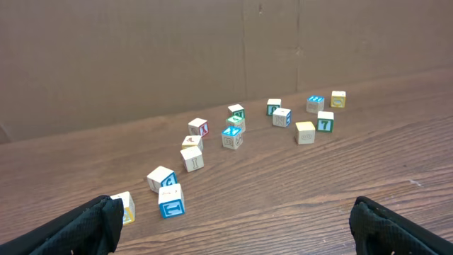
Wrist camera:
Turn the image a quarter turn counterclockwise. Which of the white cube at (192,156) or the lettered cube at (172,207) would then be further right? Answer: the lettered cube
In the unaltered camera image, is the white cube at (192,156) to the right or left of the gripper? Answer: left
